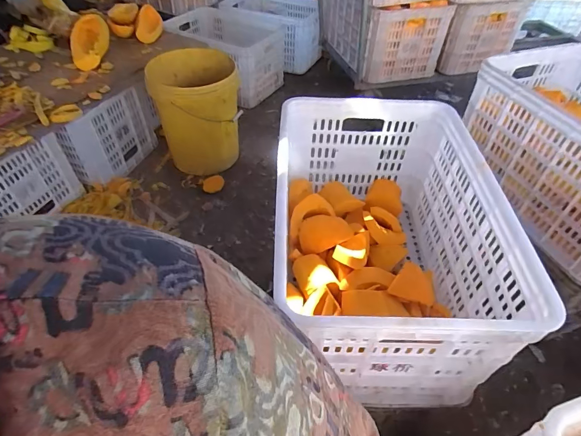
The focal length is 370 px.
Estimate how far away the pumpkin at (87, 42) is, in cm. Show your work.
Edges: (89, 13), (89, 71)
True size ≈ 21.0 cm
Size in pixels = 71 - 13 = 58 px
Distance = focal length * true size / size in pixels = 370 * 21.0 / 58 = 134.0 cm
